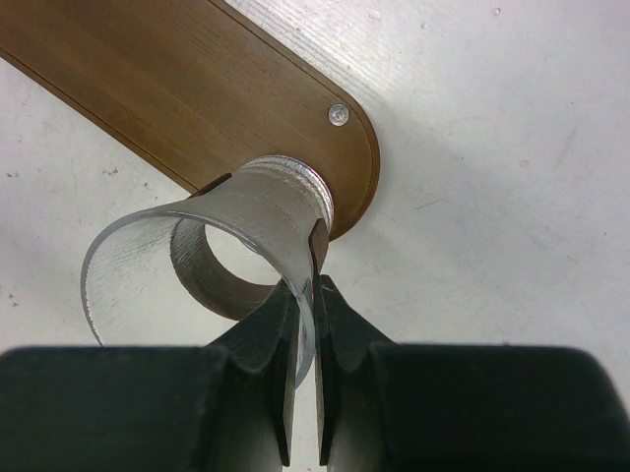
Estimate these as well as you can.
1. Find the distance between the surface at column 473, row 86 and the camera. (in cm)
It's 22.1 centimeters away.
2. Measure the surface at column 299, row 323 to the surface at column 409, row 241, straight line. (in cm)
I'd say 14.6 centimeters.
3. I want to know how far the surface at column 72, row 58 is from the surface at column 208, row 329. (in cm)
Estimated: 18.0 centimeters.
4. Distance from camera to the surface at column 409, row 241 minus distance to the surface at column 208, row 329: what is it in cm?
Close to 8.3 centimeters.
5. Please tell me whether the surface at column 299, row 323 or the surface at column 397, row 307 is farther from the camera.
I'd go with the surface at column 397, row 307.
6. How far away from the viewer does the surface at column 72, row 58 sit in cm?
Around 22.3 centimeters.
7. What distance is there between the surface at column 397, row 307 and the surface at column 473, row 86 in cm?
I get 14.7 centimeters.
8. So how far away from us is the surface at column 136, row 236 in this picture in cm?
Looks like 13.5 centimeters.
